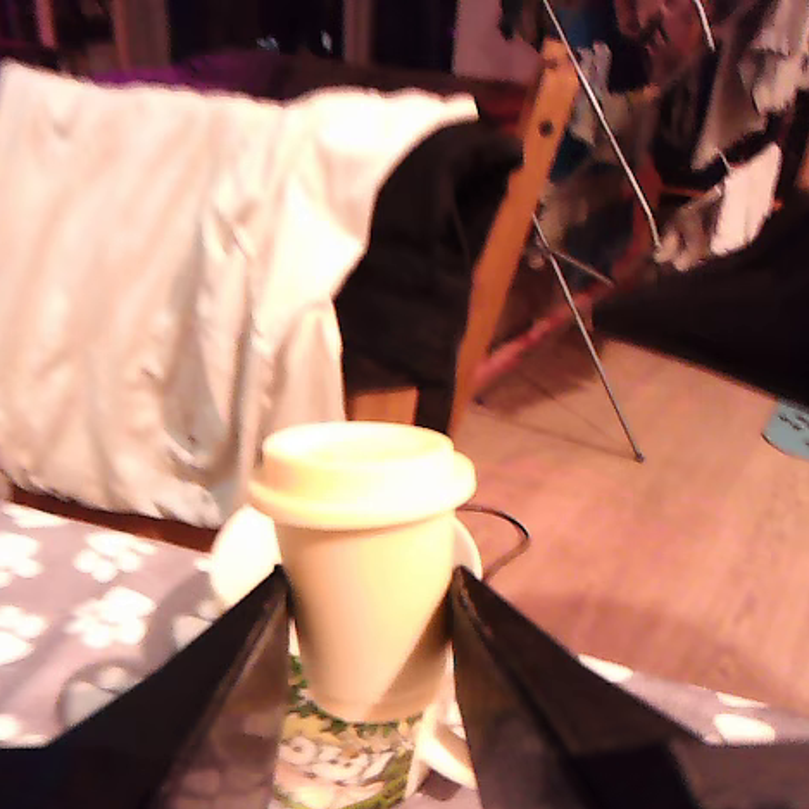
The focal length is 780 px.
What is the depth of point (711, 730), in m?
0.28
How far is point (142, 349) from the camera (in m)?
0.52
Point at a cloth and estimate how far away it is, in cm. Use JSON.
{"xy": [175, 233], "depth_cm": 48.8}
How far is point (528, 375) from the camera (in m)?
2.16
